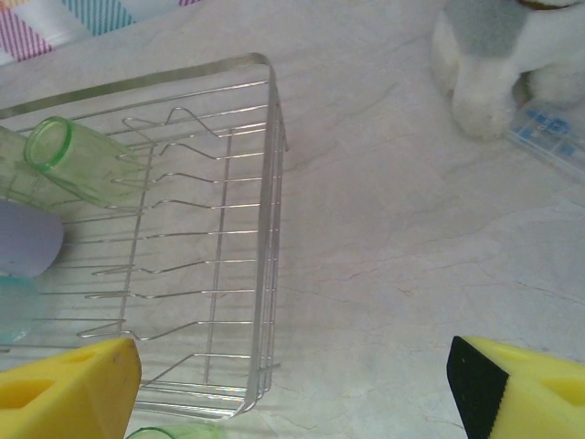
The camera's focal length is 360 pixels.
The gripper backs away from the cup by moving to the right.
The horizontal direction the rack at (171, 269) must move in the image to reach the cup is left.
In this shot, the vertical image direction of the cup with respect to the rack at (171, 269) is up.
